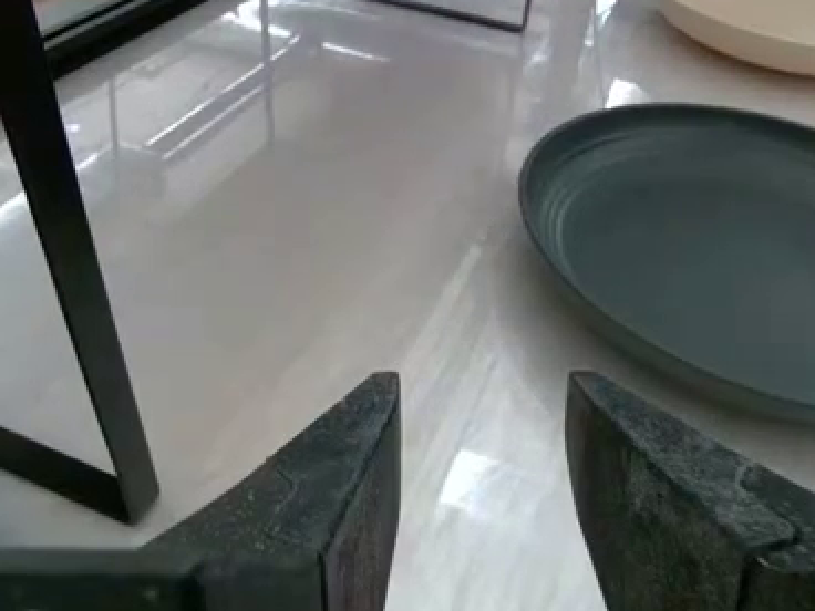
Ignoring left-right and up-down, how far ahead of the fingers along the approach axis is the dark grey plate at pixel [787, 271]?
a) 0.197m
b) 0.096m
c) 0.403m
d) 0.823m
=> a)
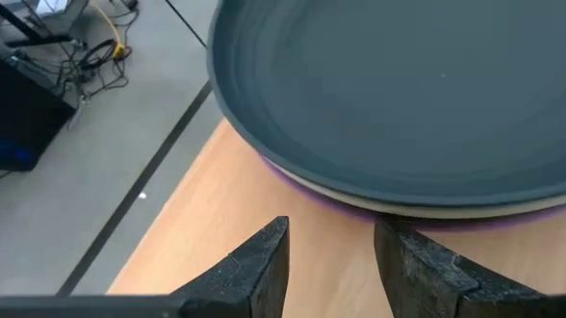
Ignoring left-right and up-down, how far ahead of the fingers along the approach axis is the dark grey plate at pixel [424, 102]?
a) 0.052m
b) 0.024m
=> a)
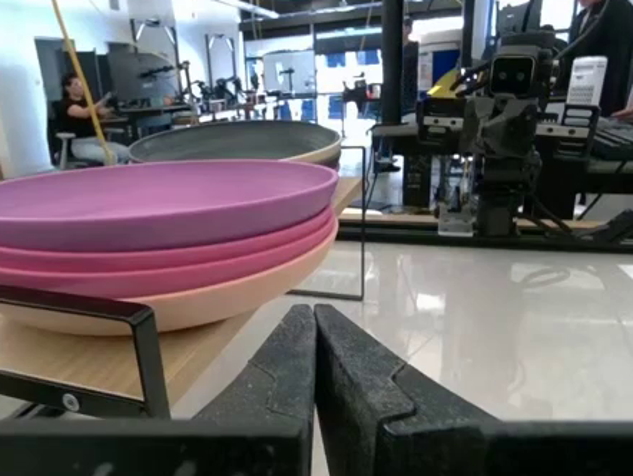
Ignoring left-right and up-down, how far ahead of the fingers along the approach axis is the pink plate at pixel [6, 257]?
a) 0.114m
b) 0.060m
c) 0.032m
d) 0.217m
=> b)
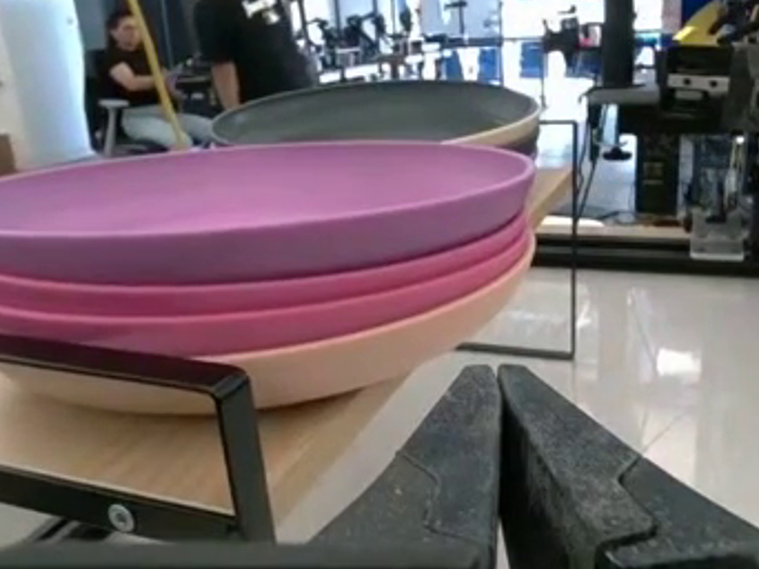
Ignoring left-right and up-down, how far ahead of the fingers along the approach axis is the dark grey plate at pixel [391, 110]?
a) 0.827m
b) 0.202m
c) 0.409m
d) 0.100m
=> c)
